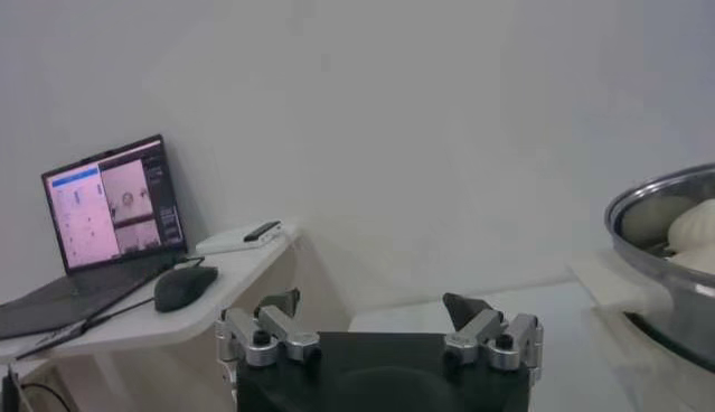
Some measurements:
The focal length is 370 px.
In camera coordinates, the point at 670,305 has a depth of 0.26 m.
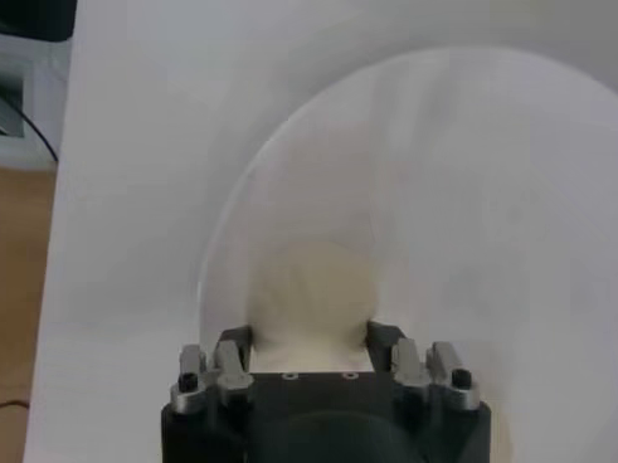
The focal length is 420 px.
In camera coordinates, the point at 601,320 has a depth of 0.27 m.
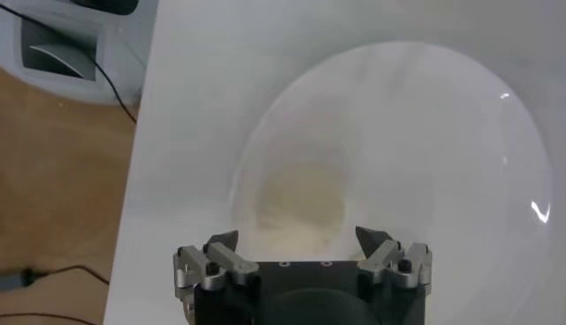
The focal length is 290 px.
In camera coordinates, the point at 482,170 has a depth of 0.29 m.
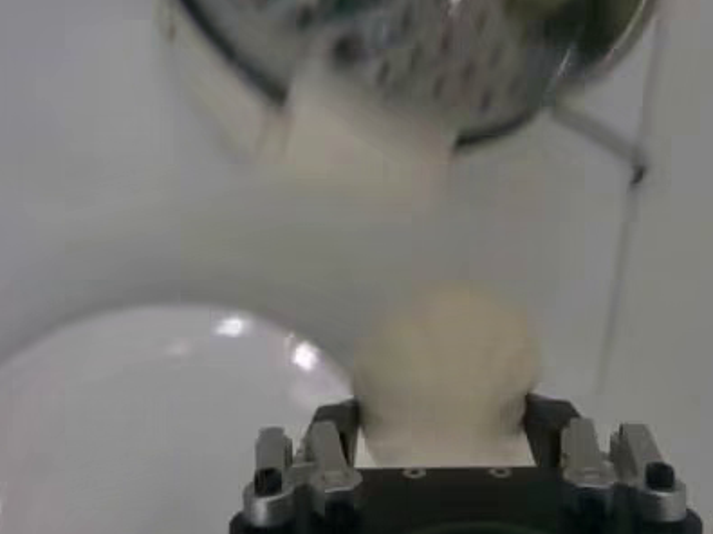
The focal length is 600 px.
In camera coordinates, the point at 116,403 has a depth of 0.43 m.
